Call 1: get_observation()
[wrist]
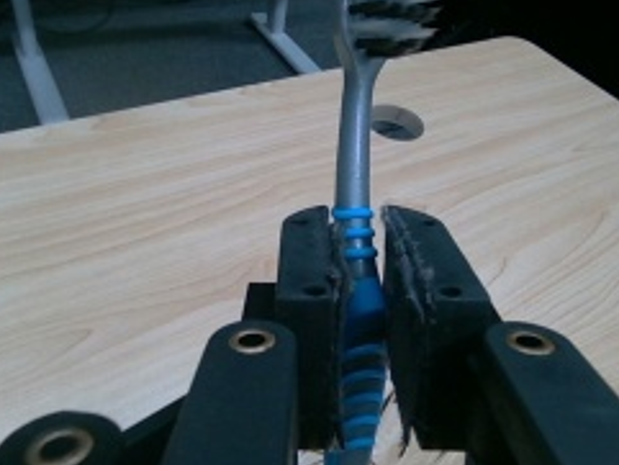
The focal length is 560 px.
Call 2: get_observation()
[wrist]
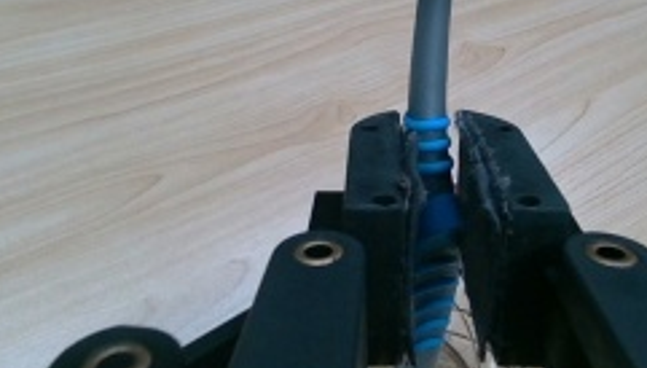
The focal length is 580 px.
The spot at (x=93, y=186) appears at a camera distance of 291 mm.
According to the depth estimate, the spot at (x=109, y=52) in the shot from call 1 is 1656 mm from the camera.
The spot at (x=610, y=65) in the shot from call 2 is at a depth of 372 mm.
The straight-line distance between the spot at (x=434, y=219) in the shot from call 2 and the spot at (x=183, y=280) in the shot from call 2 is 191 mm.
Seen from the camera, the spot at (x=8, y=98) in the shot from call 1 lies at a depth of 1420 mm.
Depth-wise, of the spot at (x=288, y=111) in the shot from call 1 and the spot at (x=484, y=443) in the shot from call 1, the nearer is the spot at (x=484, y=443) in the shot from call 1.
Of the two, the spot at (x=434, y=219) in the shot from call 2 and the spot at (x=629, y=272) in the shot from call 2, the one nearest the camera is the spot at (x=629, y=272) in the shot from call 2.
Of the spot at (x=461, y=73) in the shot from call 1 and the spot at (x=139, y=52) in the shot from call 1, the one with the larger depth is the spot at (x=139, y=52) in the shot from call 1.
